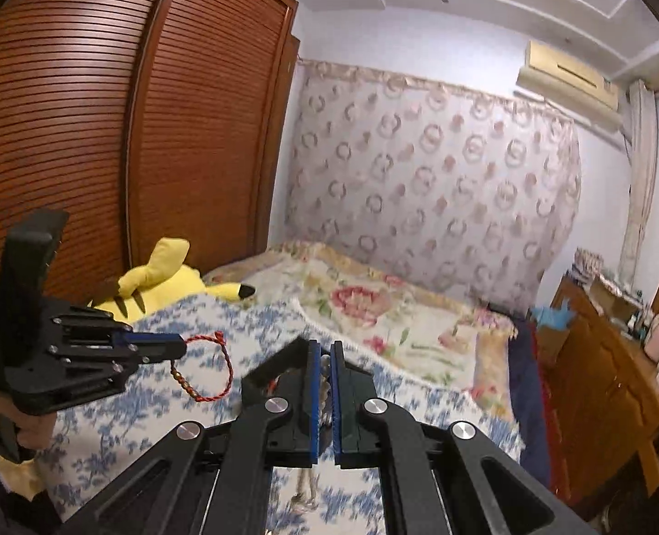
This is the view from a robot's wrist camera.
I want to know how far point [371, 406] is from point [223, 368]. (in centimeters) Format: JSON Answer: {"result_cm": 38.2}
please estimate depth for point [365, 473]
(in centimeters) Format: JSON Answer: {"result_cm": 27.2}
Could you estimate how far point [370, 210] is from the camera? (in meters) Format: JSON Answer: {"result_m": 2.165}
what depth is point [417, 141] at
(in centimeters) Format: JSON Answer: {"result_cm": 186.2}
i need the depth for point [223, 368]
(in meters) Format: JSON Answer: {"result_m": 0.395}
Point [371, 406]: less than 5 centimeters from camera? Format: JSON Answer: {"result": false}
